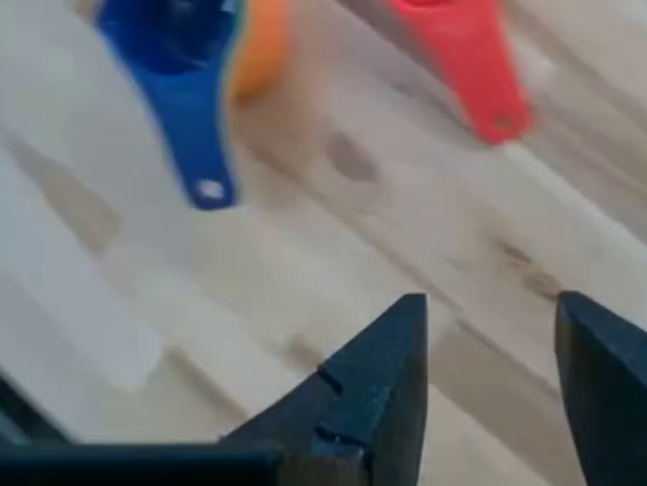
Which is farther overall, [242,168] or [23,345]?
[23,345]

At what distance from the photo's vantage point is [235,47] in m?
0.30

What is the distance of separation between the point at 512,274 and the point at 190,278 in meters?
0.19

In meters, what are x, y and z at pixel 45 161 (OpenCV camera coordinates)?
(-0.172, -0.052, 0.418)

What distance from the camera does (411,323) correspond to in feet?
0.29

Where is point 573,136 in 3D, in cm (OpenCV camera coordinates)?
(13.0, -5.5, 29.6)

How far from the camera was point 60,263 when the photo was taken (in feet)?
1.38

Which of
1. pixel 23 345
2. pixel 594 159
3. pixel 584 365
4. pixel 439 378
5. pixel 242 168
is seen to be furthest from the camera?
pixel 23 345

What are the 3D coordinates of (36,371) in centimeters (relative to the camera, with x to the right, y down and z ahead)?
(-18.0, 8.1, 43.1)

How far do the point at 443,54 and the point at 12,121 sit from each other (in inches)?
11.27

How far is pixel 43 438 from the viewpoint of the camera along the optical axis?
430mm

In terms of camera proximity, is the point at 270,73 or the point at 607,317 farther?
the point at 270,73

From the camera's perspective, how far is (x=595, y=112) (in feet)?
0.95

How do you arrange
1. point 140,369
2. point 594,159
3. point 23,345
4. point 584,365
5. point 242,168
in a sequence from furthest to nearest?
1. point 23,345
2. point 140,369
3. point 242,168
4. point 594,159
5. point 584,365

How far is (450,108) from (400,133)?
0.101 ft

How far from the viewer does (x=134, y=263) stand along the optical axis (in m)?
0.40

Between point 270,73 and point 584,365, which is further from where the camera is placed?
point 270,73

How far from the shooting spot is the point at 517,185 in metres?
0.31

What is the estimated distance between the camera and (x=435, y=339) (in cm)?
33.2

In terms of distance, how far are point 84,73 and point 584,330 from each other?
0.39 m

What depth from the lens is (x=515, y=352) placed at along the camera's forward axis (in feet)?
1.04

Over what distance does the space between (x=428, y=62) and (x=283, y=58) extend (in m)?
0.08

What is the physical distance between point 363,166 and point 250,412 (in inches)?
6.36
